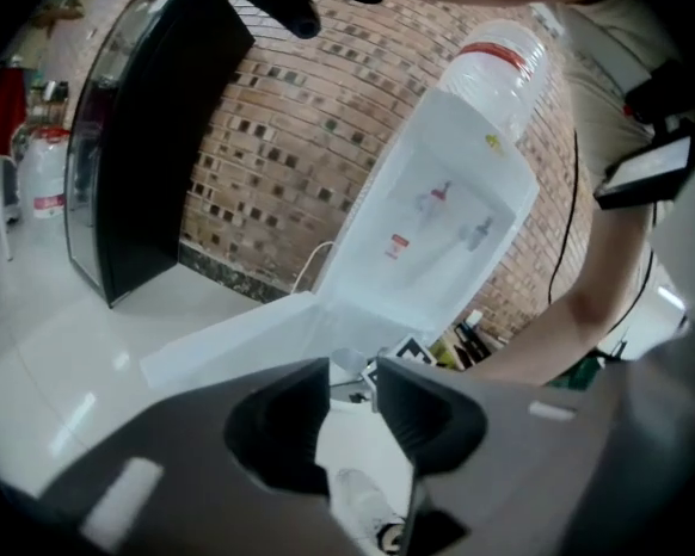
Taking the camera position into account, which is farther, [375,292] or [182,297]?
[182,297]

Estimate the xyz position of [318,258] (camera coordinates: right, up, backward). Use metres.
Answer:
(-0.120, 0.081, -0.733)

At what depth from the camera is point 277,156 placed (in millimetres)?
558

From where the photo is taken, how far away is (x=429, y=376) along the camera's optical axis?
0.212ft

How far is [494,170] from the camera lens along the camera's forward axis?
0.745 feet

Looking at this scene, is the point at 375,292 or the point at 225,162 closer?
the point at 375,292

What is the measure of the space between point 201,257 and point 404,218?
0.865m

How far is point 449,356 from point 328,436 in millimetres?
508

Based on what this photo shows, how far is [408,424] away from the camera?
0.222 feet

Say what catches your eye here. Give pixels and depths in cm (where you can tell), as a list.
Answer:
- cup (345, 364): 34.0 cm
- dispenser (435, 221): 28.8 cm
- black cabinet (148, 125)

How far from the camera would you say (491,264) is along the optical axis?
1.015 feet

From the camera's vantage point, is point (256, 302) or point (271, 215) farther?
point (256, 302)

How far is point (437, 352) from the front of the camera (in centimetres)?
67.0

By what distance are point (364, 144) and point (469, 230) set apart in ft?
1.638

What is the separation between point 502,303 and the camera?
0.867 metres

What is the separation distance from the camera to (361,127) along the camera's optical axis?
20.50 inches

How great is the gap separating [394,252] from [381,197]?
0.106m

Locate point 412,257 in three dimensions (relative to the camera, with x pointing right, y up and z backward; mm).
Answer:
(123, 39, -330)
